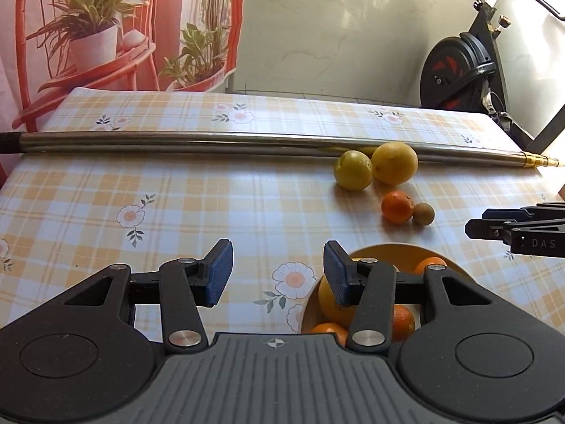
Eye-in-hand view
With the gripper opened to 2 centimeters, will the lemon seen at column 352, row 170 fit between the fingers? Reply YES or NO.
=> NO
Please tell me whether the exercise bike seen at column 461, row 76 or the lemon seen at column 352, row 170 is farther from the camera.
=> exercise bike
